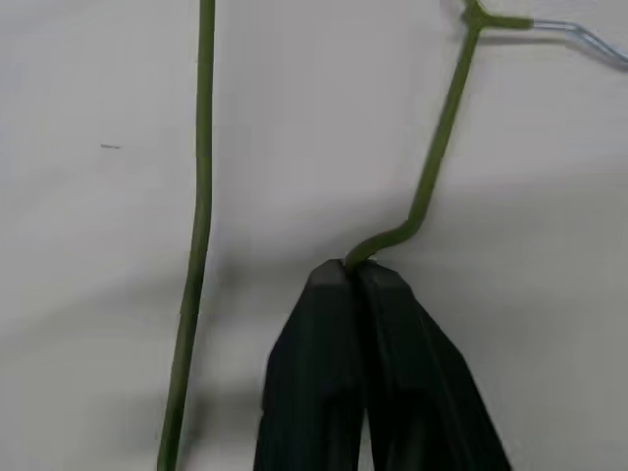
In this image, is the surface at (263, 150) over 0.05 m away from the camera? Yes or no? yes
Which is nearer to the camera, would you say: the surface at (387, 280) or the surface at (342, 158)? the surface at (387, 280)
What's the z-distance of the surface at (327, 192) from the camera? 0.104 m
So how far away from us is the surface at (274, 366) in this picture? 0.066 m
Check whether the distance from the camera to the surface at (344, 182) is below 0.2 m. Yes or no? yes
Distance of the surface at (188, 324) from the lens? 0.096 m
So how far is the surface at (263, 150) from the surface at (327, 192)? 0.021 m
